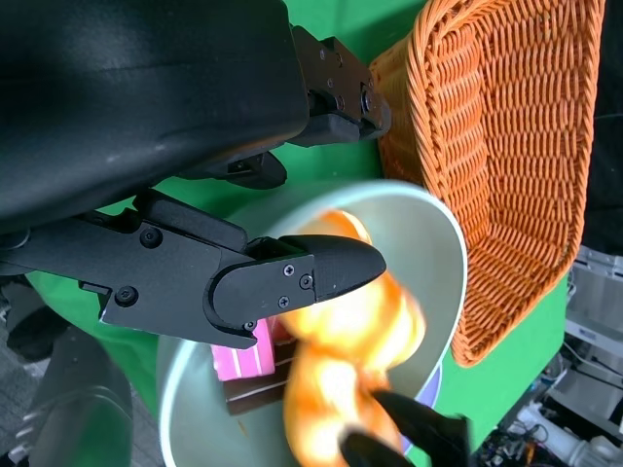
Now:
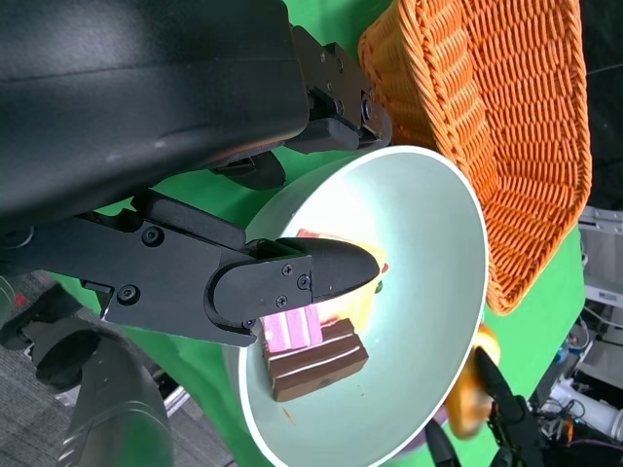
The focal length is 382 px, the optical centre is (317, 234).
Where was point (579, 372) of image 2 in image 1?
[549, 397]
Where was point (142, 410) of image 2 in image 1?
[108, 397]
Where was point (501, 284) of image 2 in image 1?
[469, 336]
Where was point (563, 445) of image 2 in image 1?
[521, 465]
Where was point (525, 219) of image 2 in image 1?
[507, 271]
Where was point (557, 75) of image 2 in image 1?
[564, 135]
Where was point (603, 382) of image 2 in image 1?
[570, 411]
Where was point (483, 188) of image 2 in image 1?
[471, 232]
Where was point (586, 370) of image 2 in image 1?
[556, 396]
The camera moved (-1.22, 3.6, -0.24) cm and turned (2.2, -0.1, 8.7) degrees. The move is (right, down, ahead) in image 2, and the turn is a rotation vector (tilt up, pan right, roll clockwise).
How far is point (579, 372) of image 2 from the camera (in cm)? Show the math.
Match in image 1: (549, 397)
Lens distortion: small
Corrected for the turn = (549, 397) rotated by (-2.2, 0.1, -8.7) degrees = (577, 377)
Disparity in y = 377 - 372 = 5 px, too small to triangulate
Estimated depth ≈ 274.6 cm
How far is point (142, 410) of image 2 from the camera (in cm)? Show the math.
Match in image 1: (108, 397)
Lens distortion: small
Corrected for the turn = (108, 397) rotated by (-2.2, 0.1, -8.7) degrees = (134, 445)
Disparity in y = 445 - 410 = 35 px
Pixels from centre = 445 - 234 = 211 px
Depth = (focal length * move down - pixels from centre * move ahead) / disparity = (382 * 3.6 - 211 * (-0.24)) / 35 = (1375.2 - (-50.64)) / 35 = 1425.84 / 35 = 40.7 cm
